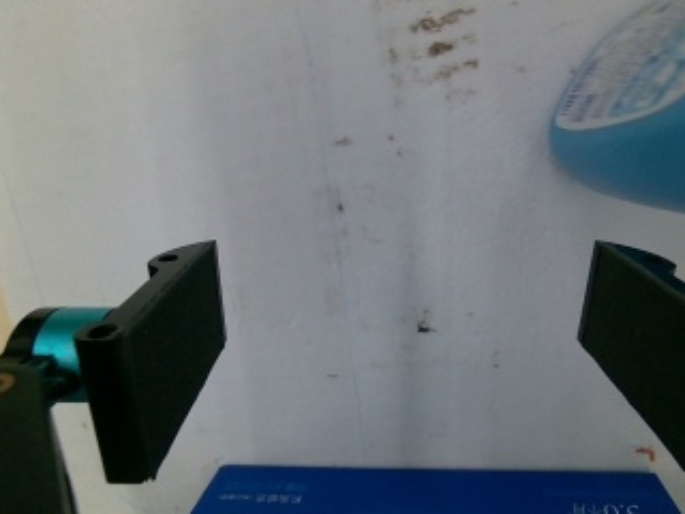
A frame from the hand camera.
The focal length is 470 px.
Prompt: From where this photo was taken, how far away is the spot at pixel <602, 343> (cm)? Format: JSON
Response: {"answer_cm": 9.5}

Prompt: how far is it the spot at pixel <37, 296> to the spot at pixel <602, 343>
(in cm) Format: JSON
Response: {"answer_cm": 29.6}

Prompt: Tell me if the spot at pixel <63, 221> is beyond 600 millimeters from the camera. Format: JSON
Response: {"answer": false}

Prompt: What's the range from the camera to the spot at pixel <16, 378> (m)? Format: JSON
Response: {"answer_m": 0.068}

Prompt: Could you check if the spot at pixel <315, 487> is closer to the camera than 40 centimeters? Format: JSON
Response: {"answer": true}

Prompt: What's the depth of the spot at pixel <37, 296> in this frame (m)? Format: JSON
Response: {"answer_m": 0.278}

